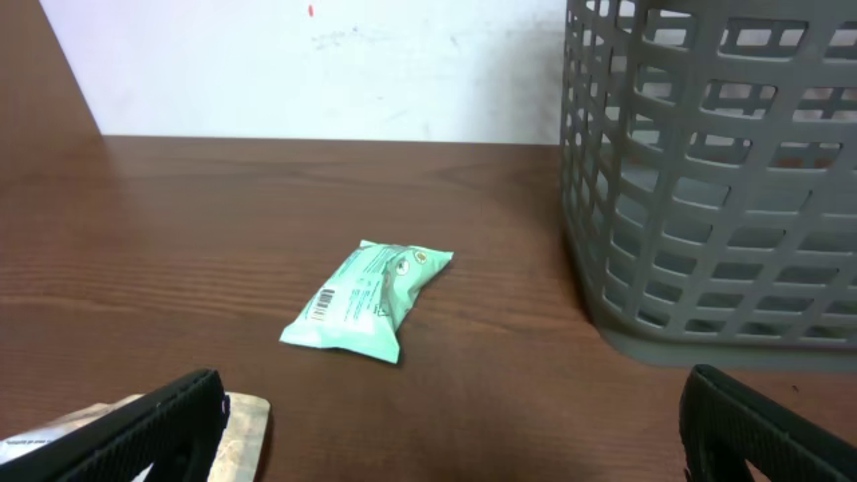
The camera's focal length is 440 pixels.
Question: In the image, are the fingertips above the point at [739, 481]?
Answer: Yes

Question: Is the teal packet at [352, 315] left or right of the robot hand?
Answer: Left

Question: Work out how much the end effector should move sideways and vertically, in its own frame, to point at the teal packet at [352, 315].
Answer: Left: 5.2 cm, down: 10.1 cm

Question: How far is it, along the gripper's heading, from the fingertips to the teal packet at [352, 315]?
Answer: About 17.1 cm

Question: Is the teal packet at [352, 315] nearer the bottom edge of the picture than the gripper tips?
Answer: No

